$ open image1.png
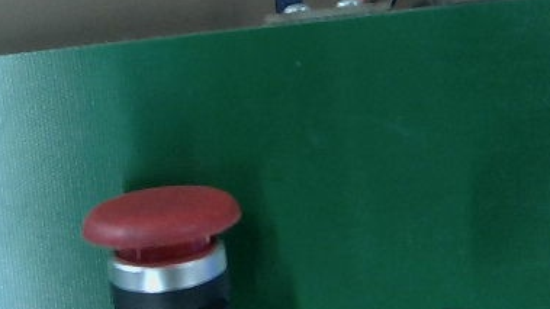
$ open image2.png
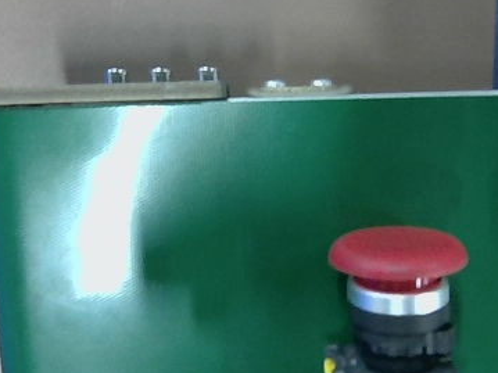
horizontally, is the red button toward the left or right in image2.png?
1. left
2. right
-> 2
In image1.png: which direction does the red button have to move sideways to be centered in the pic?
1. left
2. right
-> 2
